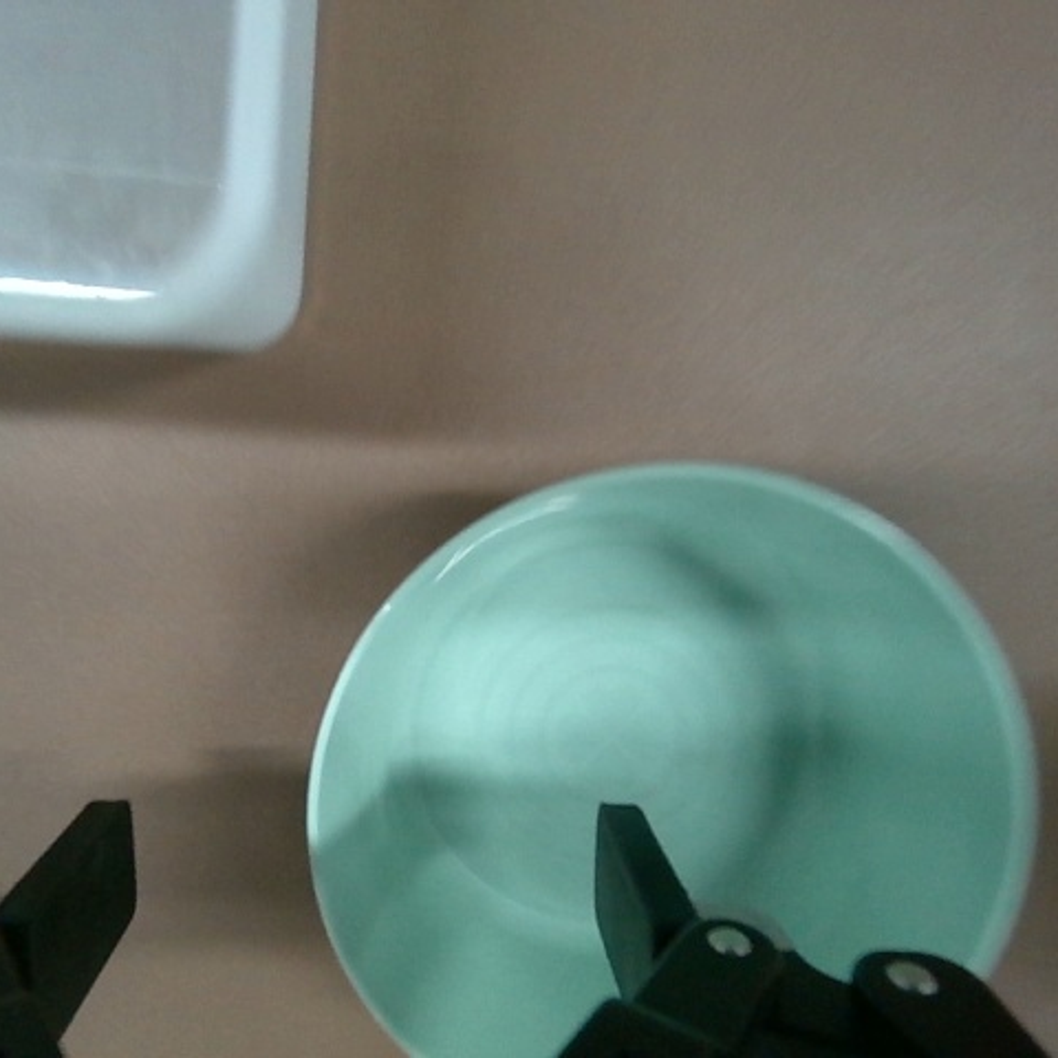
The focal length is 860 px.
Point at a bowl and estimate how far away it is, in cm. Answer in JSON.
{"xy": [675, 730], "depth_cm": 18.8}
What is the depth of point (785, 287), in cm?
17.9
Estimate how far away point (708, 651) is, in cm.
18.6
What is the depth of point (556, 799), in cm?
18.9
